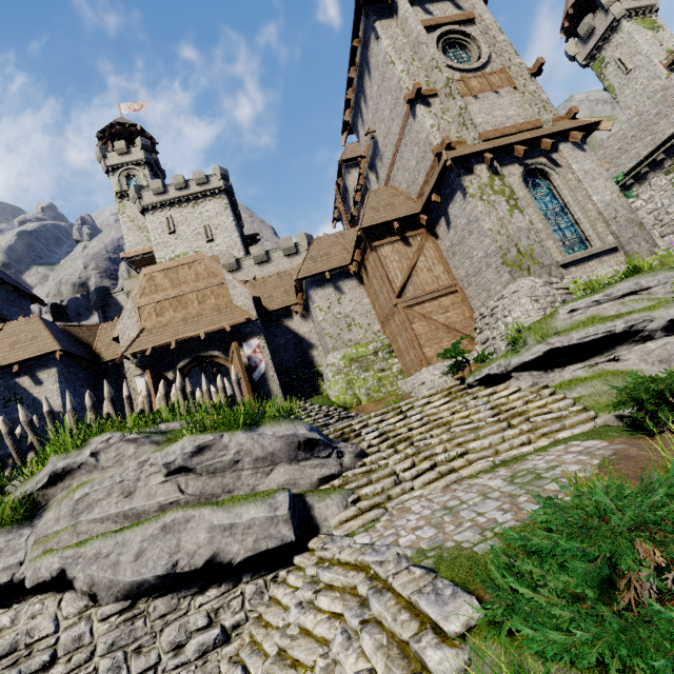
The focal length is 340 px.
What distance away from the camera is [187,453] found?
24.0 ft

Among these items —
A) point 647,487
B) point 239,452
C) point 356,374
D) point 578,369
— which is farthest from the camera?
point 356,374

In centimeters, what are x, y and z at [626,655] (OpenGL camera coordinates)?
(169, -187, -198)

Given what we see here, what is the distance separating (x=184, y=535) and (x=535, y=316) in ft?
36.0

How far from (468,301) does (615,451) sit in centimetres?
933

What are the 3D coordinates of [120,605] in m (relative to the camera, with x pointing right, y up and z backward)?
(-3.98, -4.92, -6.19)

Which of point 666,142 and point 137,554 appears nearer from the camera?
point 137,554

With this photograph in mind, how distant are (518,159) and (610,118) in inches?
3590

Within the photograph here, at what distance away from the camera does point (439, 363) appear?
13.4m

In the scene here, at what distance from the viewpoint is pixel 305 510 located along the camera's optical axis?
7379 mm

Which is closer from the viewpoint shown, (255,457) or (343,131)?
(255,457)

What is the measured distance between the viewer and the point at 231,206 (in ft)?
143

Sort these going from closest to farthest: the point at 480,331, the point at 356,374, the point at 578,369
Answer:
the point at 578,369 < the point at 480,331 < the point at 356,374

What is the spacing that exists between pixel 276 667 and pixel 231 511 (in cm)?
253

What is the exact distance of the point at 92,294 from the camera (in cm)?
3116

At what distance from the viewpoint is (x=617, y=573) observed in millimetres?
2707

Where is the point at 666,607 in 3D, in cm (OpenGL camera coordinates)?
(224, -183, -229)

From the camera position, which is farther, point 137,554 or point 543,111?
point 543,111

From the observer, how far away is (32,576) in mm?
6098

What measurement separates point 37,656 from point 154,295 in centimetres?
1372

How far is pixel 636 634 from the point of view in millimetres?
2109

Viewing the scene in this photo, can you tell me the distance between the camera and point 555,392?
9.53 metres

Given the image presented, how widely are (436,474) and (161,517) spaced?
593cm
